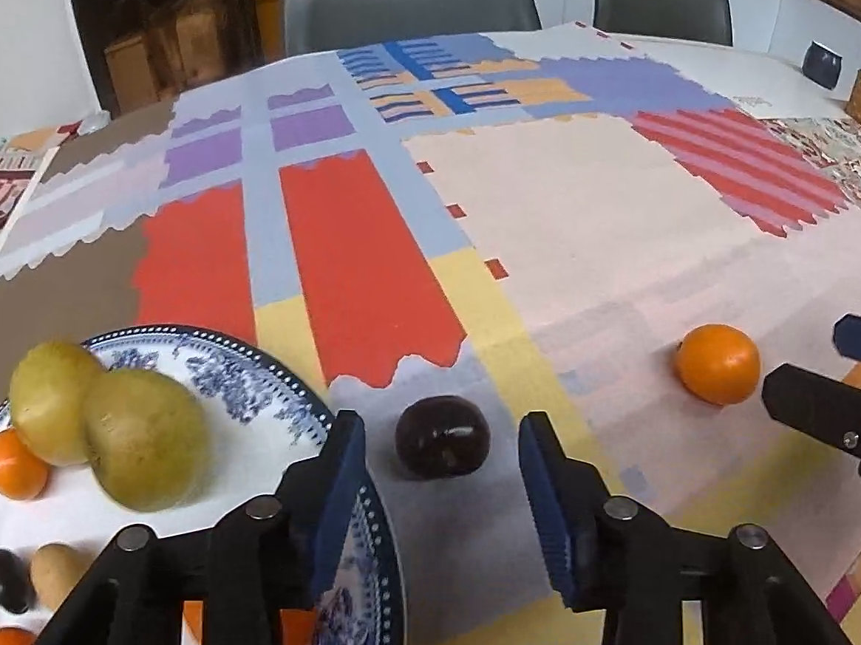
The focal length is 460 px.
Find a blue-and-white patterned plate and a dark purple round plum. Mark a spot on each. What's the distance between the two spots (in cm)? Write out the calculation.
Blue-and-white patterned plate: at (267, 420), depth ≈ 15.1 cm
Dark purple round plum: at (444, 437), depth ≈ 13.6 cm
Gap across the image ≈ 6.3 cm
Depth gap = 15.1 - 13.6 = 1.5 cm
Straight-line distance = √(gap across the image² + depth gap²) = √(6.3² + 1.5²) = 6.5 cm
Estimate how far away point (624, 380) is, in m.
0.175
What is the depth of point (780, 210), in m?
0.267
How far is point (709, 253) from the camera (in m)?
0.229
